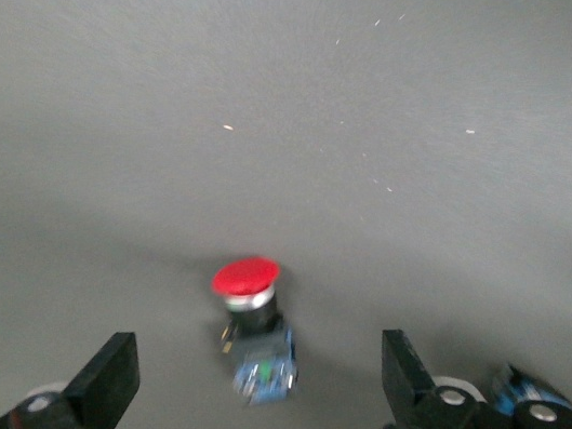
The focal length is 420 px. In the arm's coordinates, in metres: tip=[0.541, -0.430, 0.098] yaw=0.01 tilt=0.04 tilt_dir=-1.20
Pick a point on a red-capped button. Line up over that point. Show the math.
Red-capped button: at (244, 277)
Where the gripper would land: (267, 294)
Gap right in the image ≈ -0.013 m
Gap up in the image ≈ 0.009 m
Image right, in the arm's axes = (cos(yaw), sin(yaw)) = (cos(0.01), sin(0.01)) = (1.000, 0.010)
Image up, in the arm's axes = (-sin(yaw), cos(yaw)) = (-0.010, 1.000)
Move = gap right × image right + gap up × image up = -0.013 × (1.000, 0.010) + 0.009 × (-0.010, 1.000) = (-0.013, 0.009) m
New position = tip + move = (0.541, -0.430) + (-0.013, 0.009) = (0.528, -0.421) m
Distance to move = √((-0.013)² + 0.009²) = 0.016 m
Already lined up (within 0.02 m)? 0.016 < 0.02, so yes
